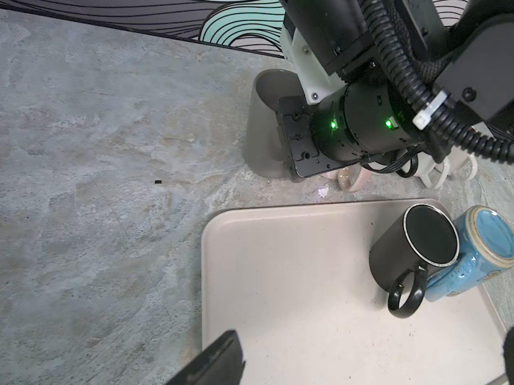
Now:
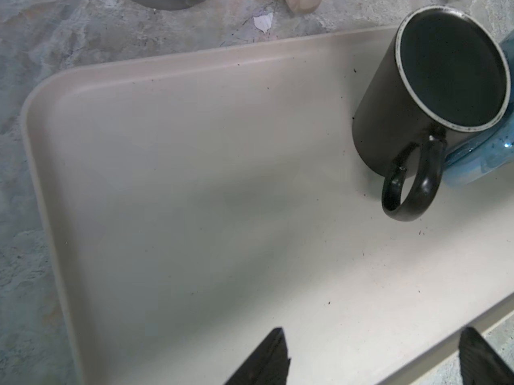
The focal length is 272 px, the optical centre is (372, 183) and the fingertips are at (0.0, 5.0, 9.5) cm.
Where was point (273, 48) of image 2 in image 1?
[329, 208]
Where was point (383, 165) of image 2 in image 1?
[388, 283]
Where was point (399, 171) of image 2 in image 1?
[399, 287]
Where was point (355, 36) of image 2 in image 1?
[373, 204]
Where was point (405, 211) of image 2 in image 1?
[405, 309]
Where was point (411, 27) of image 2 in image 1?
[411, 212]
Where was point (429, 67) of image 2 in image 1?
[418, 232]
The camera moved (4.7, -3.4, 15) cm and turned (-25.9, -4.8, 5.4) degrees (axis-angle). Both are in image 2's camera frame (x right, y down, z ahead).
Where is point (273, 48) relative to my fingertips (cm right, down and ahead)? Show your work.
Match in image 1: (329, 208)
Lens distortion: small
With the camera's turn undone = (329, 208) rotated by (25.9, 4.8, -5.4) degrees = (347, 84)
Disparity in x = 347 - 273 = 74 px
Pixels from centre = 347 - 372 = -25 px
Depth = (focal length * move right - pixels from centre * move ahead) / disparity = (272 * 4.7 - (-25) * 15) / 74 = (1278.4 - (-375)) / 74 = 1653.4 / 74 = 22.3 cm
Right of the camera: about -8.1 cm
Down from the camera: about -10.4 cm
From the fingertips = (right, down, depth) - fingertips = (-8.1, -10.4, 22.3) - (0.0, 5.0, 9.5) = (-8.1, -15.4, 12.8) cm
Between the fingers? no
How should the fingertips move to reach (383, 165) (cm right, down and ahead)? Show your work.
Match in image 1: (388, 283)
Lens distortion: small
With the camera's turn undone = (388, 283) rotated by (25.9, 4.8, -5.4) degrees = (413, 153)
Disparity in x = 413 - 383 = 30 px
Pixels from centre = 413 - 372 = 41 px
Depth = (focal length * move right - pixels from centre * move ahead) / disparity = (272 * 4.7 - 41 * 15) / 30 = (1278.4 - 615) / 30 = 663.4 / 30 = 22.1 cm
Right of the camera = (x - centre x) * depth / focal length = (383 - 372) * 22.1 / 272 = 0.9 cm
Down from the camera = (y - centre y) * depth / focal length = (165 - 183) * 22.1 / 272 = -1.5 cm
From the fingertips = (right, down, depth) - fingertips = (0.9, -1.5, 22.1) - (0.0, 5.0, 9.5) = (0.9, -6.5, 12.6) cm
Between the fingers? no
